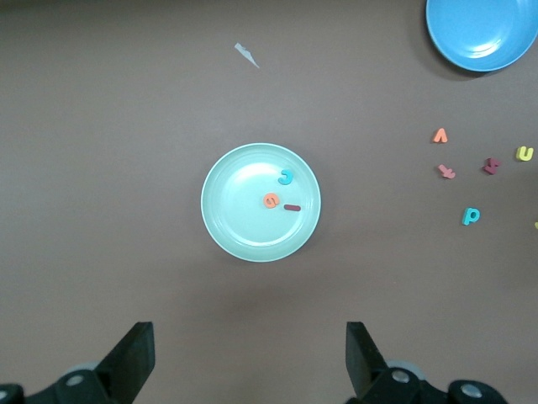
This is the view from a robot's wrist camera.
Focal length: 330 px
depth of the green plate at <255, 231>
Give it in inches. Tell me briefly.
In this image, the depth of the green plate at <255, 231> is roughly 22.0 in.

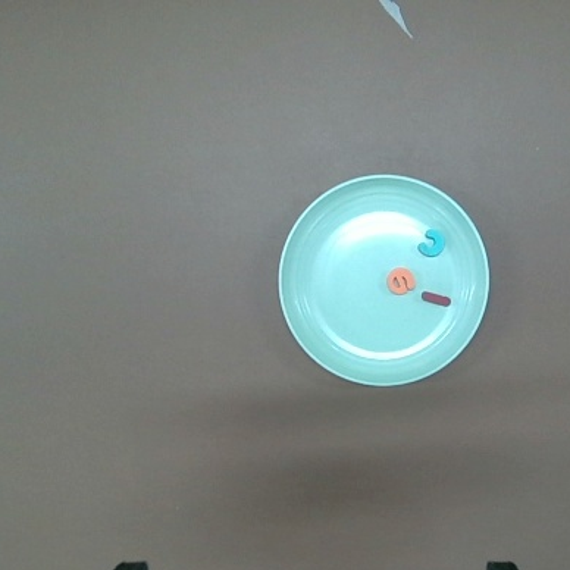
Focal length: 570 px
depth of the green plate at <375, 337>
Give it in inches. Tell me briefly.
In this image, the depth of the green plate at <375, 337> is roughly 22.1 in.

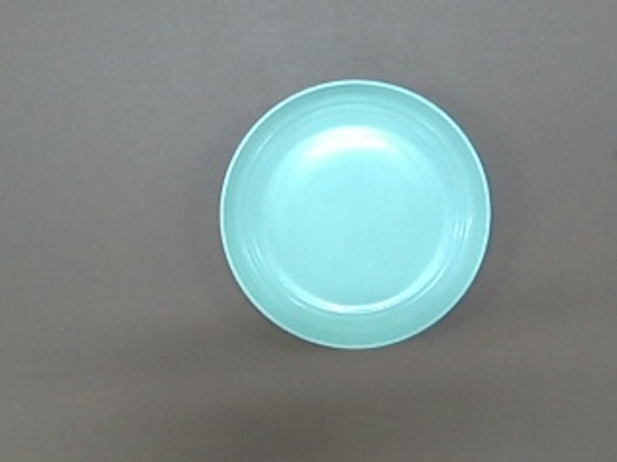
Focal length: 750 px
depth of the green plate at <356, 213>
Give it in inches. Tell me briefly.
In this image, the depth of the green plate at <356, 213> is roughly 22.3 in.

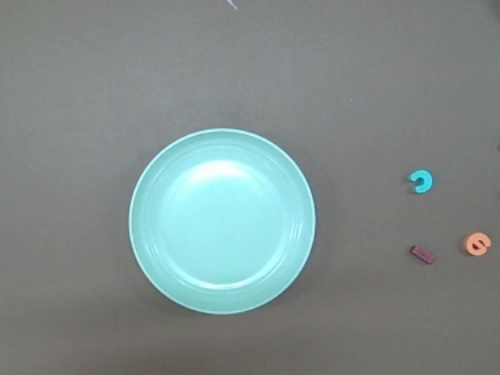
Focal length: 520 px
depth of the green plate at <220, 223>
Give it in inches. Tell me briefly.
In this image, the depth of the green plate at <220, 223> is roughly 22.3 in.

